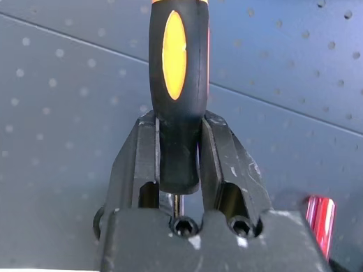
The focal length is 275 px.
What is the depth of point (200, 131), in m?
0.114
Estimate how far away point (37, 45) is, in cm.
19.8
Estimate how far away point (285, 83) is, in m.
0.223
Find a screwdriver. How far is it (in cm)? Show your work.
Pixel: (177, 77)
Edges: (150, 85), (207, 85)
Size in the image = 207 − 150 = 57 px
Real size ≈ 2.3 cm
Depth = focal length × real size ÷ size in the image = 275 × 2.3 ÷ 57 = 11.1 cm
